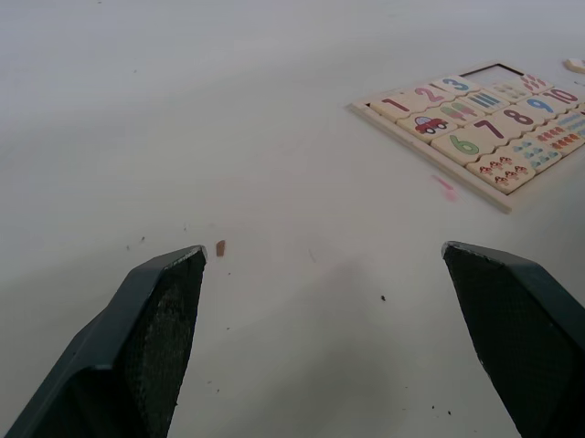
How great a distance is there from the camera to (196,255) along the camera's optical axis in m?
0.097

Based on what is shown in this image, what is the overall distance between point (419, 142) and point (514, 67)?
200 millimetres

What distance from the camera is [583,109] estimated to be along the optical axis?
0.284m

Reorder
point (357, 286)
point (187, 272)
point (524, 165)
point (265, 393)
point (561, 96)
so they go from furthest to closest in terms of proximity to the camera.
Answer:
point (561, 96) → point (524, 165) → point (357, 286) → point (265, 393) → point (187, 272)

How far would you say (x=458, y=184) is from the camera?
201 millimetres

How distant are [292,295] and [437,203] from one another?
0.322 ft

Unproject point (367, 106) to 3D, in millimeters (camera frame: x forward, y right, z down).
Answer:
(255, 53, -81)

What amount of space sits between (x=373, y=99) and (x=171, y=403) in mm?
243

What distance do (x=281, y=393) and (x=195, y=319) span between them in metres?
0.041

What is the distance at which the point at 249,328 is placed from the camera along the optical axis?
0.416 ft

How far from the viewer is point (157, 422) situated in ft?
0.218

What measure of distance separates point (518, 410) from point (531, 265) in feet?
0.096

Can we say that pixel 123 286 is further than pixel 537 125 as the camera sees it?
No

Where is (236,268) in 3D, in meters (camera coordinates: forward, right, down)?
(0.145, -0.023, 0.020)

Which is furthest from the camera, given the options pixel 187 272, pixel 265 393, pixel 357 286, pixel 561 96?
pixel 561 96

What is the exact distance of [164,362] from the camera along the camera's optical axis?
71 mm

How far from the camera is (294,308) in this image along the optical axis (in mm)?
135

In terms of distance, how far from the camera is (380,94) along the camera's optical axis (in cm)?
26.9

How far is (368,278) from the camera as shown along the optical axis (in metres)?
0.149

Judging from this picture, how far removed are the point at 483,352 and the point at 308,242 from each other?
0.287 feet

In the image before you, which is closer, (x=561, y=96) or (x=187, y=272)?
(x=187, y=272)

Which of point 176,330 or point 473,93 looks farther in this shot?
point 473,93

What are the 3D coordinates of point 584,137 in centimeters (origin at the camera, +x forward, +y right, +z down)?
(25.1, 20.7, -5.8)
